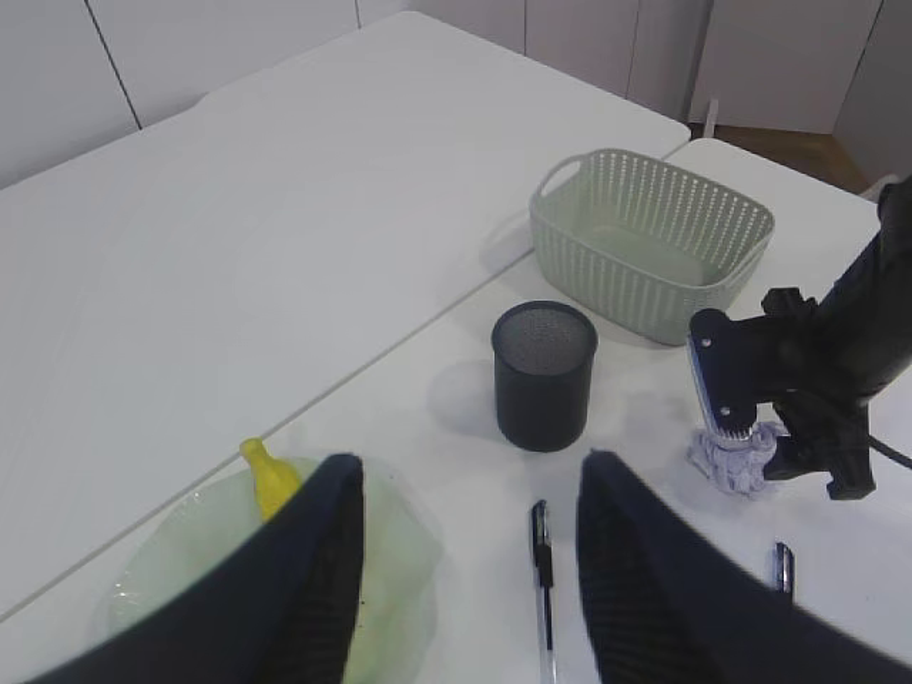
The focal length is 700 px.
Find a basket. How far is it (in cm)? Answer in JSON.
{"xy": [654, 242], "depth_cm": 75.7}
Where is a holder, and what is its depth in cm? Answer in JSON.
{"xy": [542, 375], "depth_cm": 52.3}
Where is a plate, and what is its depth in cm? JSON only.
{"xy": [193, 546], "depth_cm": 52.0}
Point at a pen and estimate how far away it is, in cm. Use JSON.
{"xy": [542, 570], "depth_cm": 51.9}
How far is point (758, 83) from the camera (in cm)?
195.0
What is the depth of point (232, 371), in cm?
67.7
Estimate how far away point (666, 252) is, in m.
0.748
